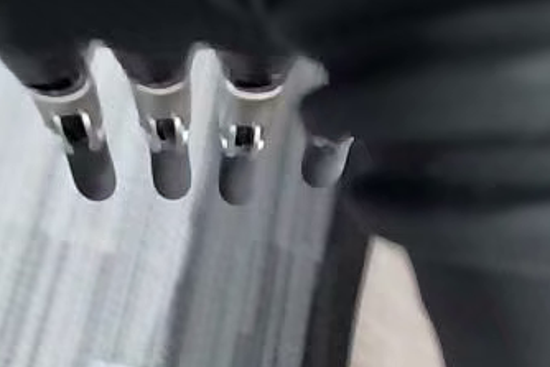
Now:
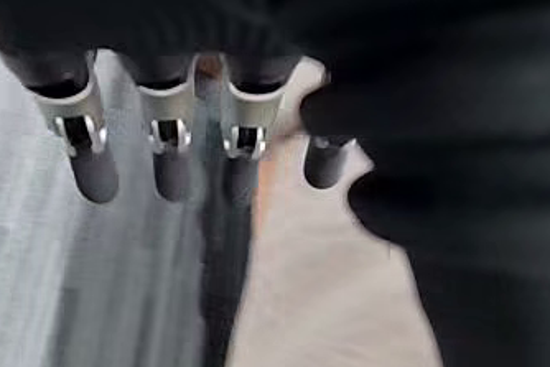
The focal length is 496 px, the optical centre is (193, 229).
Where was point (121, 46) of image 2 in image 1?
on the gripper
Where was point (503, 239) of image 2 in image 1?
on the gripper
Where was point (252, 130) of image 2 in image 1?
on the gripper
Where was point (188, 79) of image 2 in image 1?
on the gripper
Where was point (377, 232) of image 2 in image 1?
on the gripper
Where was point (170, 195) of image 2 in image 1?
on the gripper
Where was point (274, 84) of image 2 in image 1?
on the gripper
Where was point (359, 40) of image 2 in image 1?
on the gripper
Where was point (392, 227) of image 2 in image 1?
on the gripper
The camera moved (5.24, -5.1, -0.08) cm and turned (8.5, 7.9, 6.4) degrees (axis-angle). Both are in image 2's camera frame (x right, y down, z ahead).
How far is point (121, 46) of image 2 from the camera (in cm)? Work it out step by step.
Match in image 1: it moves with the camera, so can't triangulate
Depth by eye ≈ 9.1 cm
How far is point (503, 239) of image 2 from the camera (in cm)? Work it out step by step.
Match in image 1: it moves with the camera, so can't triangulate
Depth by eye ≈ 6.1 cm
